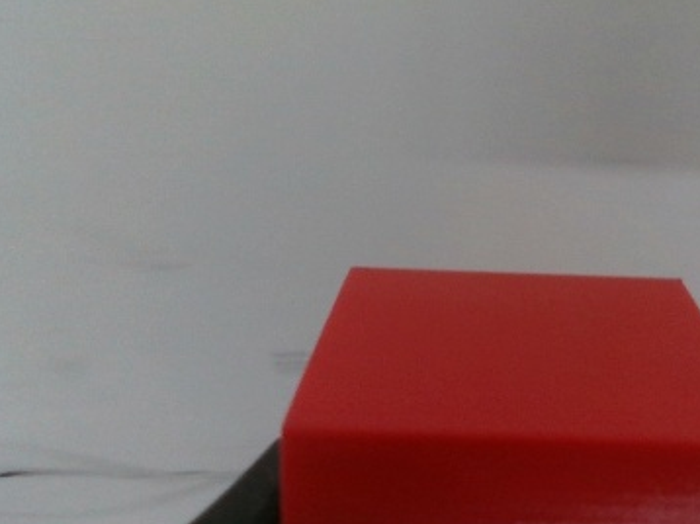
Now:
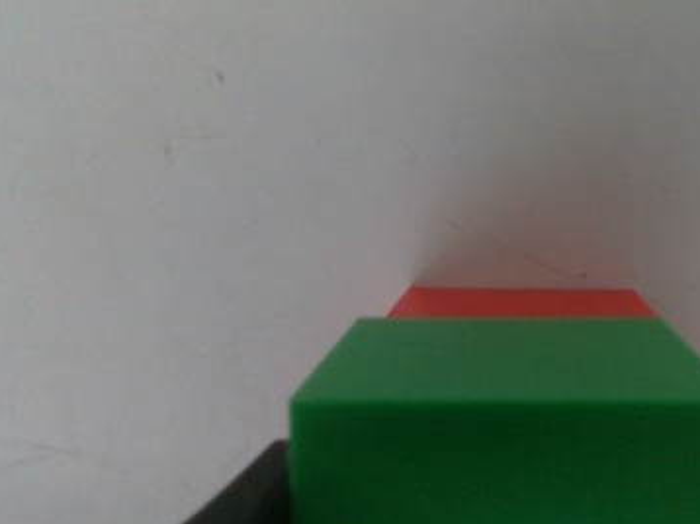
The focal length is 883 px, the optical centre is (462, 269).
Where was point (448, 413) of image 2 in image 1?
moved
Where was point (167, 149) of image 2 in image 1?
out of view
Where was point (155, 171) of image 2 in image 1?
out of view
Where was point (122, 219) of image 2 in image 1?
out of view
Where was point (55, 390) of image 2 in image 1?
out of view
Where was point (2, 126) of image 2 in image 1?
out of view
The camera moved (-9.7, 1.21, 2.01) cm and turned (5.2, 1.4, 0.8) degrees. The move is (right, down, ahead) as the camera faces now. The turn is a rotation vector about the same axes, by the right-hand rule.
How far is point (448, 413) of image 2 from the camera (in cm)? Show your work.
In image 1: it moved, so can't triangulate
Depth ≈ 11.0 cm
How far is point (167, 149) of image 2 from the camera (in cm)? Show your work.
In image 1: out of view, so can't triangulate
Depth ≈ 18.5 cm
